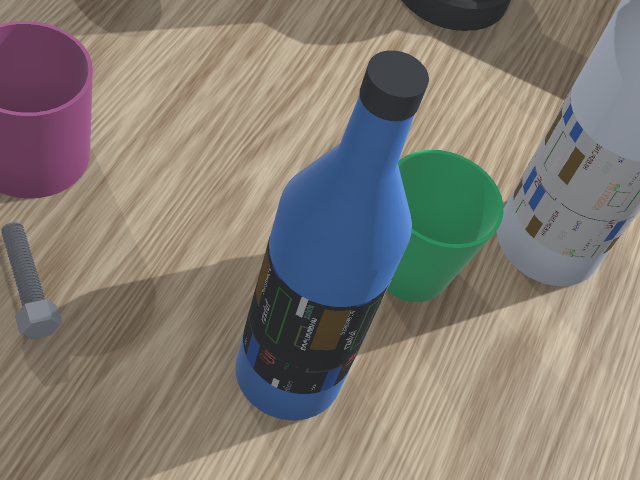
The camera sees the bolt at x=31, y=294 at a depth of 716 mm.
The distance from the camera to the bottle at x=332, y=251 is 566 mm.
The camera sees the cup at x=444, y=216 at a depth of 801 mm.
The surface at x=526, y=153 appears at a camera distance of 907 mm.
